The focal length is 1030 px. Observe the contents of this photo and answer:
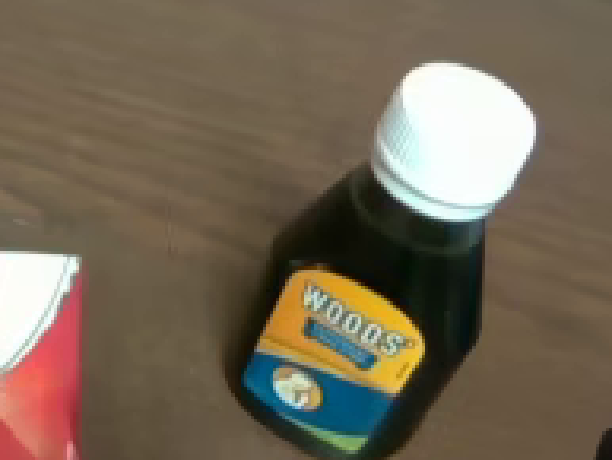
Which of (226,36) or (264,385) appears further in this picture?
(226,36)

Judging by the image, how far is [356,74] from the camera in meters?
0.427

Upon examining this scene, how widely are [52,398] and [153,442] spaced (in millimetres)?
47

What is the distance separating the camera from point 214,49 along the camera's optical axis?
1.349 feet

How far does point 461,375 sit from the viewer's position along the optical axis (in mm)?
333

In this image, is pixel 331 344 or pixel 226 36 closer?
pixel 331 344

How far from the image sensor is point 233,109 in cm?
38.7

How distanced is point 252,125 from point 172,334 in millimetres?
106

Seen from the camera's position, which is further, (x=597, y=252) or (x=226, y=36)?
(x=226, y=36)

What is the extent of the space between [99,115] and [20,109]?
0.095ft

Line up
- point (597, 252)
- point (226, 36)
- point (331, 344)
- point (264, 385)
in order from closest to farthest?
point (331, 344) < point (264, 385) < point (597, 252) < point (226, 36)

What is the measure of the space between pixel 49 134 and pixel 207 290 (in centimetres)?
8.1

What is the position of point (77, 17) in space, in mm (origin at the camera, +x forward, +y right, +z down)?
(399, -91, -85)

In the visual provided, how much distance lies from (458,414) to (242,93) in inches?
5.70

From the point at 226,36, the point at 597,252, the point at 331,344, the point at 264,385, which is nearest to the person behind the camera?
the point at 331,344

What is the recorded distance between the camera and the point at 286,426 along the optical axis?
290mm

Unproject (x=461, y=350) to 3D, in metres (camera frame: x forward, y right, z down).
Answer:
(0.265, 0.035, 0.028)

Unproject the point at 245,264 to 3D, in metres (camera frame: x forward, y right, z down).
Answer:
(0.336, -0.020, 0.011)

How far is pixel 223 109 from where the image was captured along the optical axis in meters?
0.386

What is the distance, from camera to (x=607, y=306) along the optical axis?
375mm

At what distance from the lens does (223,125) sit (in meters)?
0.380

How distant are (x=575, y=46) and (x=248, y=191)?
0.663 feet

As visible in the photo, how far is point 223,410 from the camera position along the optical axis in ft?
0.971
